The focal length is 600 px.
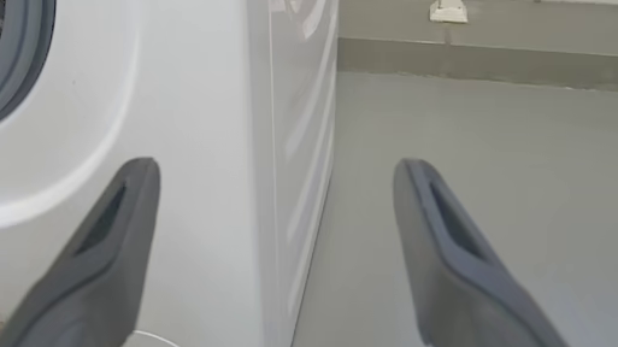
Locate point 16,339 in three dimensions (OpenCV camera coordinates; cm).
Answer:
(-3.4, 1.9, 6.9)

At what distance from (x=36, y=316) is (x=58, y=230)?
0.40 meters

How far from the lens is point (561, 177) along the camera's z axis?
2.957ft

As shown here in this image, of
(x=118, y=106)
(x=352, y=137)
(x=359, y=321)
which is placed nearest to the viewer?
(x=118, y=106)

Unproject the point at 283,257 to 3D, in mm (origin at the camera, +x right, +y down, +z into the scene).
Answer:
(-22, 69, 516)

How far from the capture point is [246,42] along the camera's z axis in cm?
32.4

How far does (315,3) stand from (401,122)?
51.2 cm

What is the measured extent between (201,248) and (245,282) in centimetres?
4.0

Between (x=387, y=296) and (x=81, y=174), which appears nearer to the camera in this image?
(x=81, y=174)

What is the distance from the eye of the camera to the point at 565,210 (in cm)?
84.3

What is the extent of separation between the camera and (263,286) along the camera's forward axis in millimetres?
447

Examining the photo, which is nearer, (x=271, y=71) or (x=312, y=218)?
(x=271, y=71)

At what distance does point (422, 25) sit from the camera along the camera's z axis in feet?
3.77

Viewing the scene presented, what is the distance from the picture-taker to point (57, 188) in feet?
1.41

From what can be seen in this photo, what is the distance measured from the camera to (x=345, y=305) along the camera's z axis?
2.304ft

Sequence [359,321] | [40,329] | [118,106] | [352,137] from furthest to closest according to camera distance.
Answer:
[352,137] → [359,321] → [118,106] → [40,329]

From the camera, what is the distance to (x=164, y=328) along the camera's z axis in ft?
1.61

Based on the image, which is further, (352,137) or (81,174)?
(352,137)

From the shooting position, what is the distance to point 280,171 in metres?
0.45

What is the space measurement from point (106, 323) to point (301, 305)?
61.3 cm

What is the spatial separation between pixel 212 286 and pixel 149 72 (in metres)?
0.18

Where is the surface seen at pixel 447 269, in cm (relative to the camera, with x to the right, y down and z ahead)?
(1.8, 1.2, 8.4)

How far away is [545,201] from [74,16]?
0.70m
